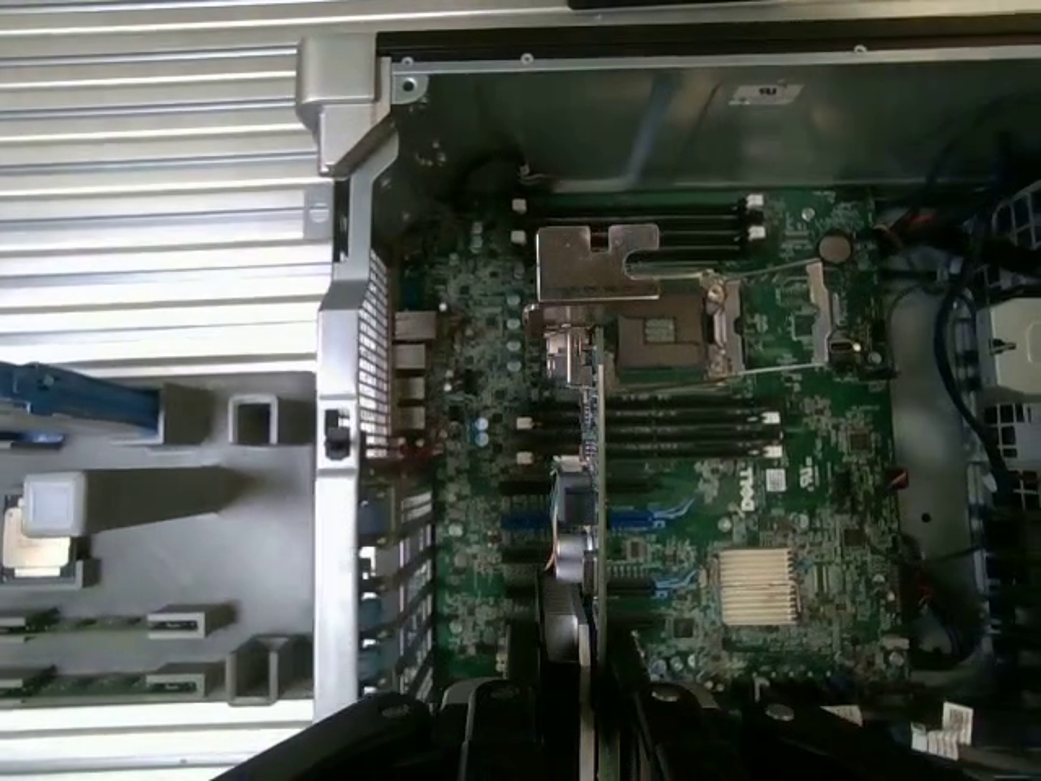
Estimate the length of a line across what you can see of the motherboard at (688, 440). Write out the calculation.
Actual size ≈ 28.8 cm
Endpoints: (425, 448), (890, 435)
Size in the image = √((890 − 425)² + (448 − 435)²) = 465 px
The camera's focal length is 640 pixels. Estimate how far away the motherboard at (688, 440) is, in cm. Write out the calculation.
Depth = focal length × actual size / size in the image = 640 × 28.8 / 465 = 39.6 cm
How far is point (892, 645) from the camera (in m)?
0.38
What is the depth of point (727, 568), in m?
0.38
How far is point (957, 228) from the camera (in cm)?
40.3
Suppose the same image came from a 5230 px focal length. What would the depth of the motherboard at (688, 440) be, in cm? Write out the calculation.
Depth = focal length × actual size / size in the image = 5230 × 28.8 / 465 = 323.9 cm
